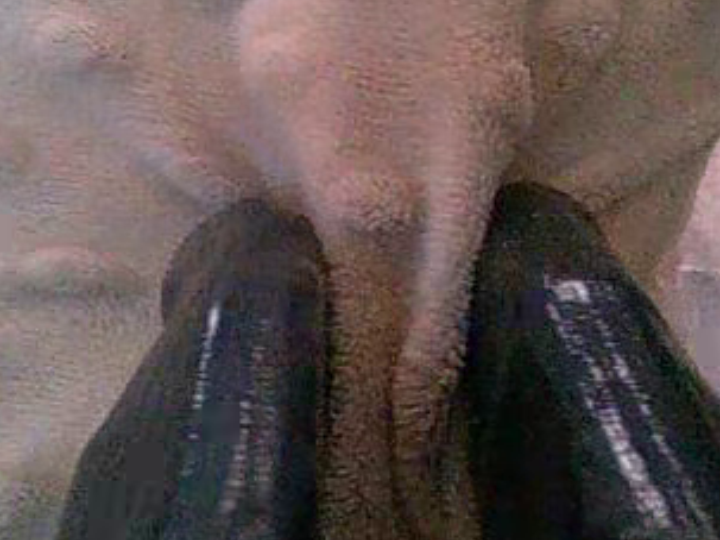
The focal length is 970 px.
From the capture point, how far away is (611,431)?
0.06 m

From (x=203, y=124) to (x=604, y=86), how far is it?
4.2 cm

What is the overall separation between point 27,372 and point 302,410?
44 mm

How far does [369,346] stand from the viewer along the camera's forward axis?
0.08 metres

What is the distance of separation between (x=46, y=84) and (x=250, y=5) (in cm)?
2.7

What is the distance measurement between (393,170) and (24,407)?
44mm

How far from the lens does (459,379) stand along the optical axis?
81mm

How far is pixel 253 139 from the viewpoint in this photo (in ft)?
0.32

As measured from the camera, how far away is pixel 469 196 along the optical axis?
3.29 inches

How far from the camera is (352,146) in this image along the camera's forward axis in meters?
0.09

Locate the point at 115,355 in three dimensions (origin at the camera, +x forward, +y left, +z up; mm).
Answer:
(94, 24, -8)

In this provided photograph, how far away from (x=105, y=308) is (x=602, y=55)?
0.183 ft

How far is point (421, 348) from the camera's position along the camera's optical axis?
0.268 ft

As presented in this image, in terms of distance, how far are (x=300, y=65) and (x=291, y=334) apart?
0.104ft

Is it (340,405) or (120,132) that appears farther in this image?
(120,132)

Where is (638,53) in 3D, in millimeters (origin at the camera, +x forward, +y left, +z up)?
(96, -28, 22)

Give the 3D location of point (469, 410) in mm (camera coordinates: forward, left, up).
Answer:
(81, -9, -11)

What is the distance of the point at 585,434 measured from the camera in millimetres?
63

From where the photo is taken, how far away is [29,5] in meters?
0.11
